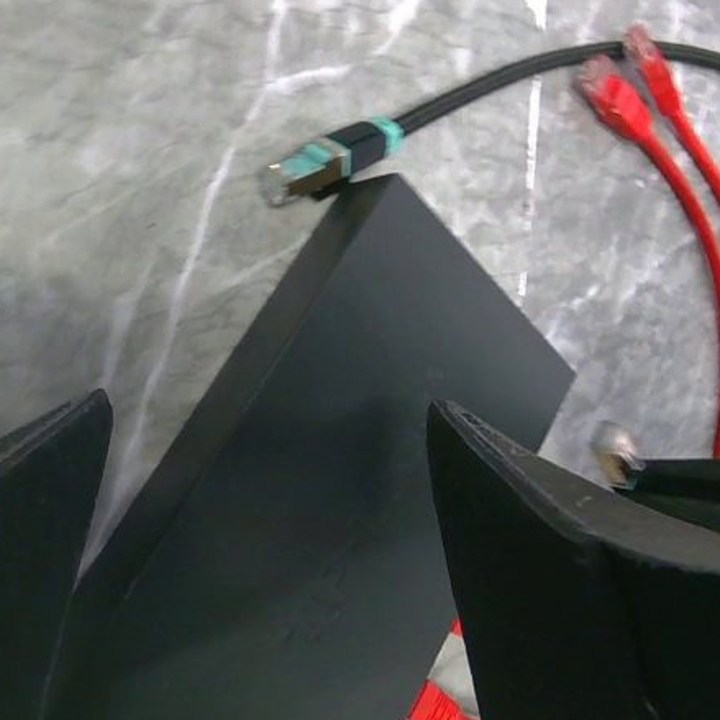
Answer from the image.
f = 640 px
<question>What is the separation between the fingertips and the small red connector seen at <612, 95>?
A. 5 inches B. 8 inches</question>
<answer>B. 8 inches</answer>
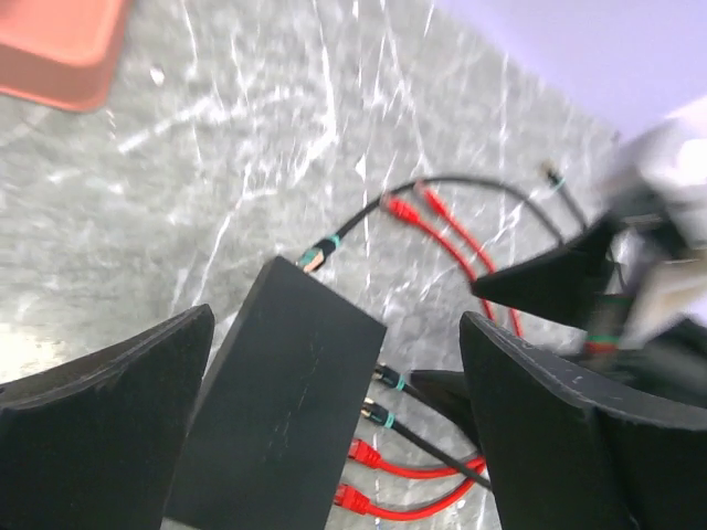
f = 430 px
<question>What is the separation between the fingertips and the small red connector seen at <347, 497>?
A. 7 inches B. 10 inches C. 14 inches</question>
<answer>A. 7 inches</answer>
